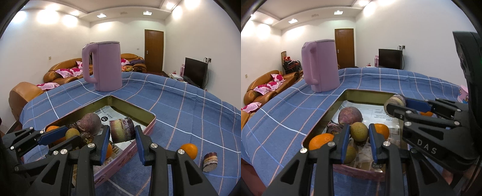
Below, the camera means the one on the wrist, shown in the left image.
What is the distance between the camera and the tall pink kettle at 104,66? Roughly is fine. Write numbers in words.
Thirty-five centimetres.
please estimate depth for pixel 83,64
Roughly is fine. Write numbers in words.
Thirty centimetres.
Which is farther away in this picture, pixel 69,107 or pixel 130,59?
Pixel 130,59.
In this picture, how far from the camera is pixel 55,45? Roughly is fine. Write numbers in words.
One hundred eighty-nine centimetres.
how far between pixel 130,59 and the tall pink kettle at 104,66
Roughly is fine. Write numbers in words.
Three hundred sixty-five centimetres.
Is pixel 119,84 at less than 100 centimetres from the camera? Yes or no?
Yes.
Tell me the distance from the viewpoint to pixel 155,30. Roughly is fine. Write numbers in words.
Three hundred centimetres.
